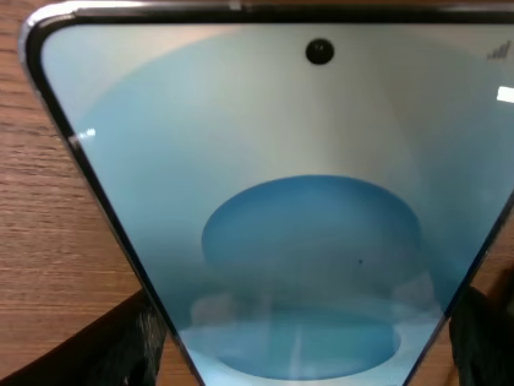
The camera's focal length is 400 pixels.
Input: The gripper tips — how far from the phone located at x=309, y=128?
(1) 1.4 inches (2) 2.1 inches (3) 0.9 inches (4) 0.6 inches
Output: 2
